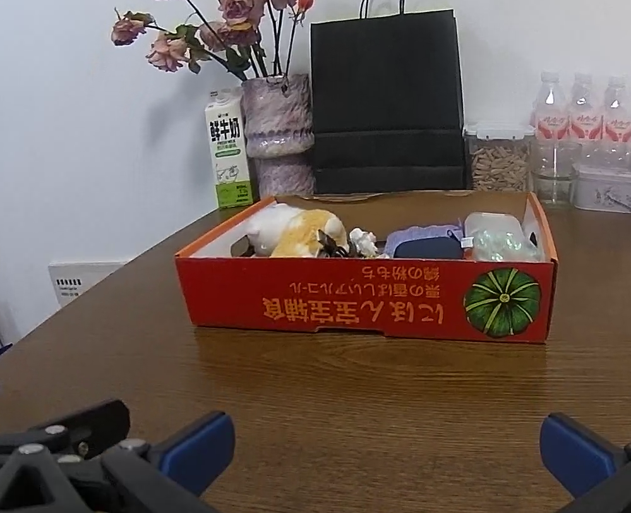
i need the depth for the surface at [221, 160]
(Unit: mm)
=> 897 millimetres
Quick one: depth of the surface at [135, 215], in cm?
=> 115.3 centimetres
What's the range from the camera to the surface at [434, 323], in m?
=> 0.358 metres
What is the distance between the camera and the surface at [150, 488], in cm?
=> 7.1 centimetres
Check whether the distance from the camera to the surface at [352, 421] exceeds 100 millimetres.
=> yes
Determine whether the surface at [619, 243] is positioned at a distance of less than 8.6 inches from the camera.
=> no
